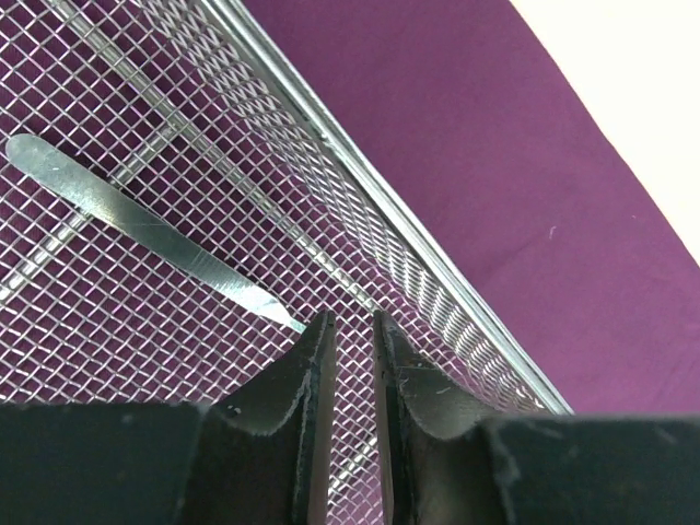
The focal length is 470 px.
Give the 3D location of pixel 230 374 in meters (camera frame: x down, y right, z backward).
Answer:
(0.045, -0.048, -0.189)

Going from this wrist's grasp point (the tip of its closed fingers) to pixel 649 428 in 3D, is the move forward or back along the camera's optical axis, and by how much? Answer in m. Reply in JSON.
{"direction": "back", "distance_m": 0.116}

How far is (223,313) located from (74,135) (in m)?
0.078

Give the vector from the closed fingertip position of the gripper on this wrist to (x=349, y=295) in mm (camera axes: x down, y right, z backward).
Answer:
(-5, -1, -52)

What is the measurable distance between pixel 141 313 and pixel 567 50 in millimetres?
216

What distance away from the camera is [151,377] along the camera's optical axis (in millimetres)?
175

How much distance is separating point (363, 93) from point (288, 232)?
6.1 cm

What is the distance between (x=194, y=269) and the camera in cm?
17.0

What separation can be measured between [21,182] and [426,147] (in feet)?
0.479

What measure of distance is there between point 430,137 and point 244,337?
11.2cm

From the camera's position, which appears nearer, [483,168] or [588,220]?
[483,168]

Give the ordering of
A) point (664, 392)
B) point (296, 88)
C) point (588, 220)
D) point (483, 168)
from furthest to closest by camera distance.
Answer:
point (664, 392) > point (588, 220) > point (483, 168) > point (296, 88)

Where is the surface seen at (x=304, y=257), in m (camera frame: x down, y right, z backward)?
(-0.002, -0.018, -0.189)

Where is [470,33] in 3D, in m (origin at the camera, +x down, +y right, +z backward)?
(-0.095, 0.050, -0.195)

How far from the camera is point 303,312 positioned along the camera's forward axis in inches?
7.71

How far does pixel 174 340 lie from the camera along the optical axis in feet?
0.574

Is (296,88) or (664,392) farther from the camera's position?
(664,392)

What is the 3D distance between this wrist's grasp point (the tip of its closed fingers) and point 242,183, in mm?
67

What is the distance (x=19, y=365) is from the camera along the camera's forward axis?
15.7 cm

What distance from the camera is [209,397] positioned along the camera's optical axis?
0.611ft

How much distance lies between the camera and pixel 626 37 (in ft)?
0.758

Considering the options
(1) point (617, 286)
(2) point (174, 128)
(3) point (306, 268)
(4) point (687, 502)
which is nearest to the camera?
(4) point (687, 502)

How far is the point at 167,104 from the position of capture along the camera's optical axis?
15.5 cm

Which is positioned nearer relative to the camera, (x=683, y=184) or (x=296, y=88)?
(x=296, y=88)

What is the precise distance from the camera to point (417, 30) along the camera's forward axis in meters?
0.185

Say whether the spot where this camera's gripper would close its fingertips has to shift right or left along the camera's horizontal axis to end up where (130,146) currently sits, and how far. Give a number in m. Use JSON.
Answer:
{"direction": "left", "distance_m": 0.073}

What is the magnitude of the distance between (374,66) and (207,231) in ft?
0.294
